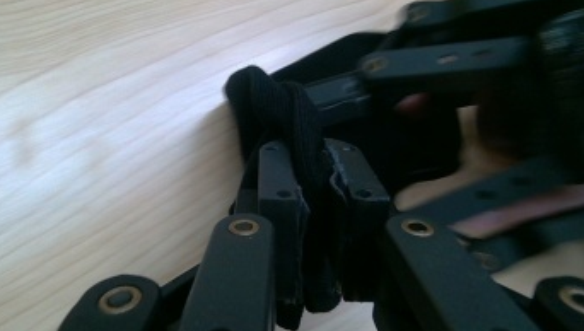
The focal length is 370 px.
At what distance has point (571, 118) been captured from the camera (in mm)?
109

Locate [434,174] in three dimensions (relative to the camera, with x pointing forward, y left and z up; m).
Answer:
(0.138, -0.052, -0.003)

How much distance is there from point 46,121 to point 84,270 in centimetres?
5.4

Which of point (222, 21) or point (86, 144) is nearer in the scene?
point (86, 144)

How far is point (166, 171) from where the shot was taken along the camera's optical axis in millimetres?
141

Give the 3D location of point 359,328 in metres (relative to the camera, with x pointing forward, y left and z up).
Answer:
(0.165, -0.030, -0.072)

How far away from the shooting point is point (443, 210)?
98mm

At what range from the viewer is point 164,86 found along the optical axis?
0.146m

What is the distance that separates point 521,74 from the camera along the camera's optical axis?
9.9 cm

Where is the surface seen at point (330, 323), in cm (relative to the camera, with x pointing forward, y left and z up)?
(16.0, -1.6, -6.8)

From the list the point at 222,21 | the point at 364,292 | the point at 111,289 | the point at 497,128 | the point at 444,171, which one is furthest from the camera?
the point at 222,21

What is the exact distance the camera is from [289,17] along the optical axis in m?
0.178

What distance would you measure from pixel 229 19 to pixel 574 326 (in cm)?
15.6

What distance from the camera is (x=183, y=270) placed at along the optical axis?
0.451 feet

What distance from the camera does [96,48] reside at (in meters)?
0.137

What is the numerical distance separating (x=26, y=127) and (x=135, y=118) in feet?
0.119

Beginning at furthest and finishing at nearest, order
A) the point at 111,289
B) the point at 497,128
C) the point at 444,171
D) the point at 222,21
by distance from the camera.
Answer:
the point at 222,21 → the point at 444,171 → the point at 497,128 → the point at 111,289

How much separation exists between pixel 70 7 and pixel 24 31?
19 mm

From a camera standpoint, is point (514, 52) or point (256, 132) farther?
point (256, 132)

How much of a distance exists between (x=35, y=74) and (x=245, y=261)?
116 mm

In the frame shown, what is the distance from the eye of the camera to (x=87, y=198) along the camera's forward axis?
5.02 inches

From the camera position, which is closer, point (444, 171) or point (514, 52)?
point (514, 52)
